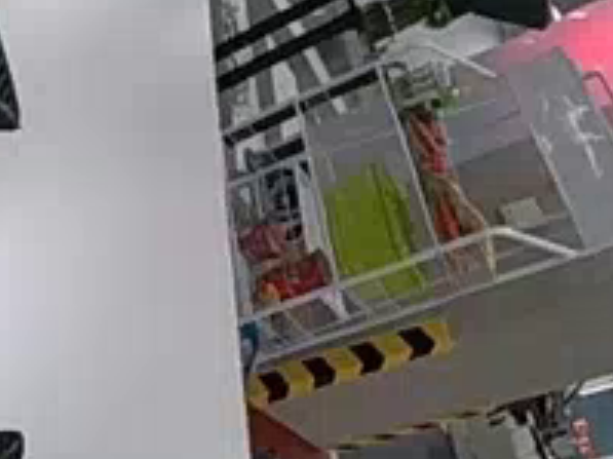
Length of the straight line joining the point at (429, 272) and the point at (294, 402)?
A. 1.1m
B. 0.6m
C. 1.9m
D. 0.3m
A
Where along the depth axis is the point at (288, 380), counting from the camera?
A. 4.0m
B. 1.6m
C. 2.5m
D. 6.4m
C
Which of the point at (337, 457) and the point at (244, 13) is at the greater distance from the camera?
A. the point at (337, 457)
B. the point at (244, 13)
B
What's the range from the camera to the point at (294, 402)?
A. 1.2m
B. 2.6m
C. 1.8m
B
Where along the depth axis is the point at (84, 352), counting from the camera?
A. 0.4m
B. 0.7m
A
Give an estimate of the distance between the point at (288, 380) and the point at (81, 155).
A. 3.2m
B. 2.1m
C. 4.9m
B
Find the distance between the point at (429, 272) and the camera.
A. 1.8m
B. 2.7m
A
